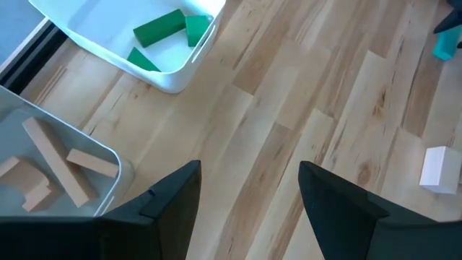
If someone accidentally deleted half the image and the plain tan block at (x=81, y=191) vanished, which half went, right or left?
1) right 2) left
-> 2) left
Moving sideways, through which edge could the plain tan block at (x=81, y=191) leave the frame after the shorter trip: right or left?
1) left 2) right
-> 1) left
